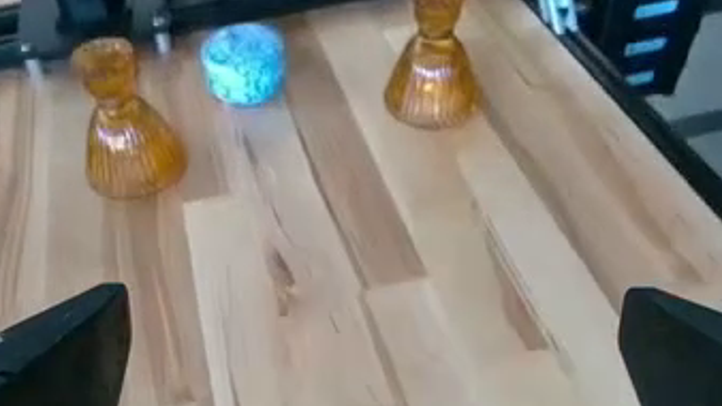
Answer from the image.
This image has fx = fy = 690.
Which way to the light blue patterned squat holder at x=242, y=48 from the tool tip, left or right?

Left.

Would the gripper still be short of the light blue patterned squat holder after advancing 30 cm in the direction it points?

Yes.

